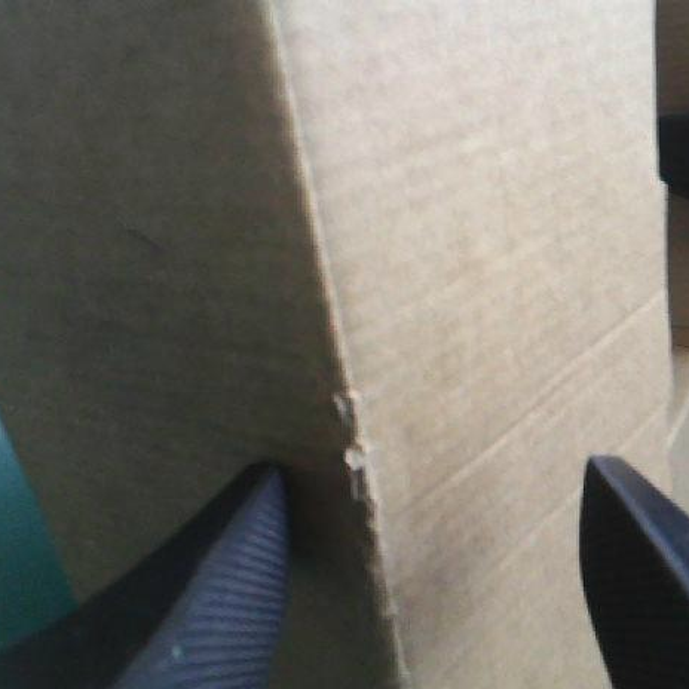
Prompt: The box @ (340, 241) right of the gripper?
Response: no

